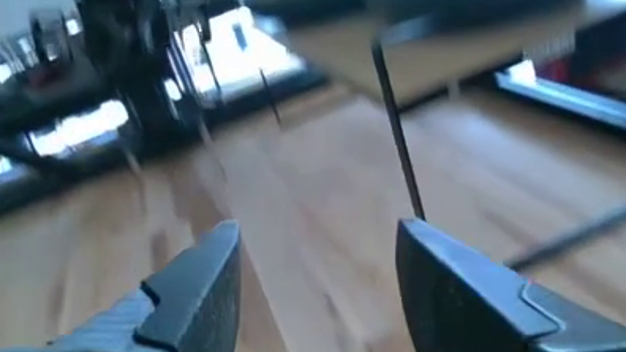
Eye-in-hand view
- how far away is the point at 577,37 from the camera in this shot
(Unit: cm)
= 29.8
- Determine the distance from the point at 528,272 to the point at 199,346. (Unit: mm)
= 326
